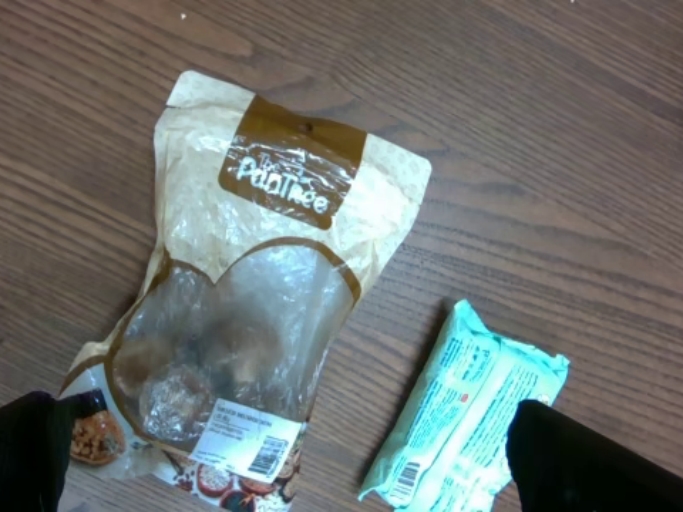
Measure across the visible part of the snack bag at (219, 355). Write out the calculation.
True size ≈ 20.8 cm
Opposite edges: (173, 484), (305, 118)
Apparent size = √((305 - 173)² + (484 - 118)²) = 389 px
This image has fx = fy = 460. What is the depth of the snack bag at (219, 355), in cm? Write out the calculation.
Distance from the camera = focal length · true size / apparent size = 460 · 20.8 / 389 = 24.6 cm
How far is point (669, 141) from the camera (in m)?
0.291
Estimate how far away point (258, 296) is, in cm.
24.5
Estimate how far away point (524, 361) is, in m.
0.258
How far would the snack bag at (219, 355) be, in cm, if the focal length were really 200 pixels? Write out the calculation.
Distance from the camera = focal length · true size / apparent size = 200 · 20.8 / 389 = 10.7 cm
